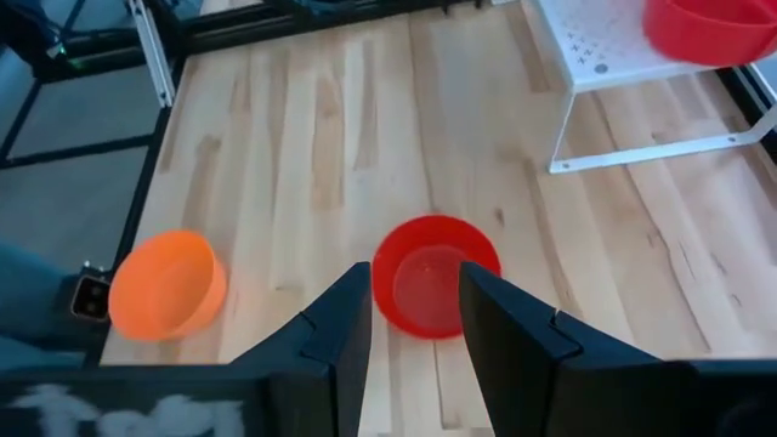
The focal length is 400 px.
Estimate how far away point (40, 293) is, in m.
0.42
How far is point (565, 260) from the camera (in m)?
0.39
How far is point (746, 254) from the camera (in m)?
0.36
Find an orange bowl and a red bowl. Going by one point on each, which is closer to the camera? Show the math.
Orange bowl: pixel (168, 287), depth ~ 44.9 cm
Red bowl: pixel (435, 242), depth ~ 40.6 cm
Depths: 40.6 < 44.9
Closer: red bowl
